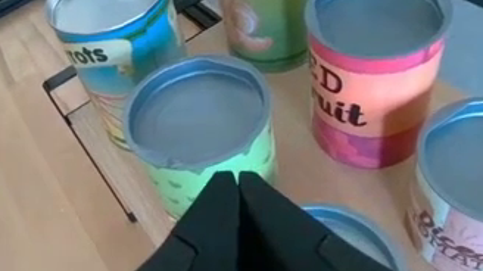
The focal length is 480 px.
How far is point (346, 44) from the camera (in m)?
0.219
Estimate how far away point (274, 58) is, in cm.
31.5
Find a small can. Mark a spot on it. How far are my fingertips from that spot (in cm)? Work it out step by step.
Where the fingertips would meet: pixel (239, 203), depth ≈ 10.9 cm
Small can: pixel (111, 5), depth ≈ 24.9 cm
Ahead = object depth - fingertip depth = 24.9 - 10.9 = 14.0 cm
Right of the fingertips ≈ -5.3 cm
Down from the fingertips ≈ -7.9 cm
Distance = √(ahead² + right² + down²) = √(14.0² + (-5.3)² + (-7.9)²) = 16.9 cm
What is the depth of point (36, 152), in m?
0.533
